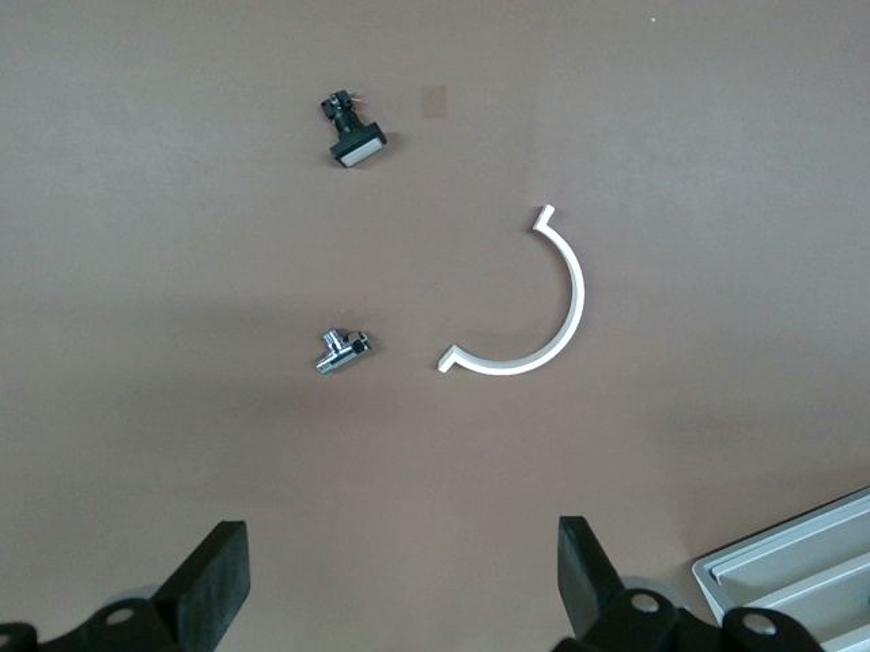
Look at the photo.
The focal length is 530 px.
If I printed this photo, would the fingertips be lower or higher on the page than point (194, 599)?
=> higher
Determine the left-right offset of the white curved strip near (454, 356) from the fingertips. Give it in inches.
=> 1.0 in to the right
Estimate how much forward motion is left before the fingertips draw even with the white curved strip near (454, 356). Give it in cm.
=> 36.9 cm
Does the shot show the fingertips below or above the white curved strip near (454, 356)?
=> below
